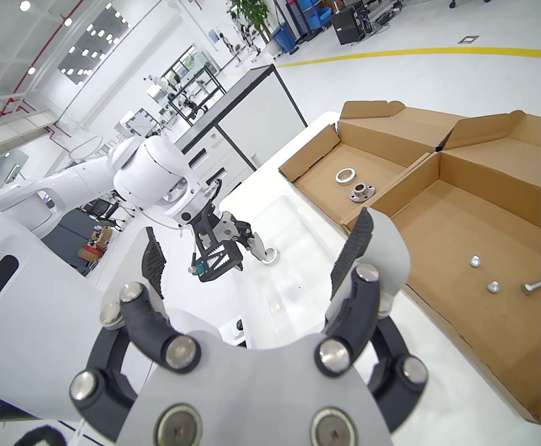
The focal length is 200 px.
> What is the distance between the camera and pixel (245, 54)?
4.68 meters.
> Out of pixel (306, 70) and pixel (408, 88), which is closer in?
Pixel (408, 88).
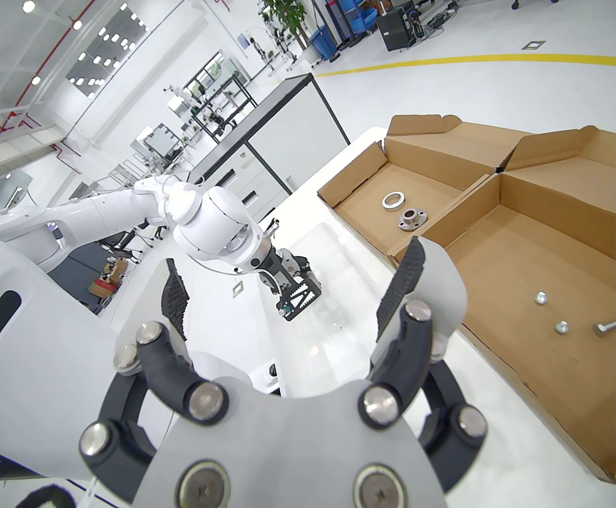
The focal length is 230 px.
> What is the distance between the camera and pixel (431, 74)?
2.07 meters.
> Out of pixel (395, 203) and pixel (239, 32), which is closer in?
Pixel (395, 203).
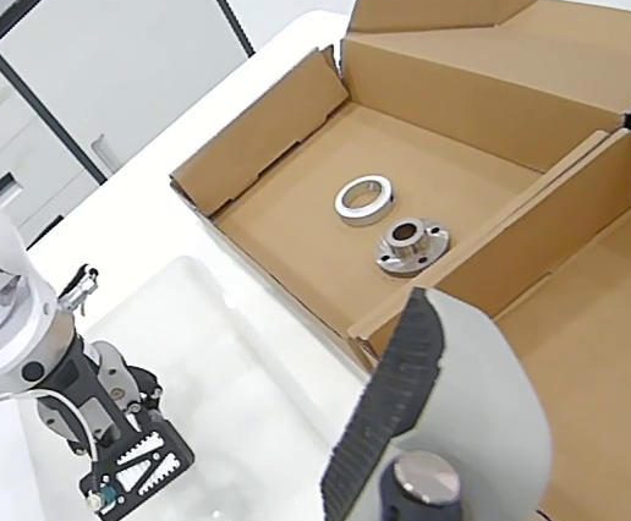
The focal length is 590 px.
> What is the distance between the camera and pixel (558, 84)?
0.50 meters.
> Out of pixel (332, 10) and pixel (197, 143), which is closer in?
Pixel (197, 143).
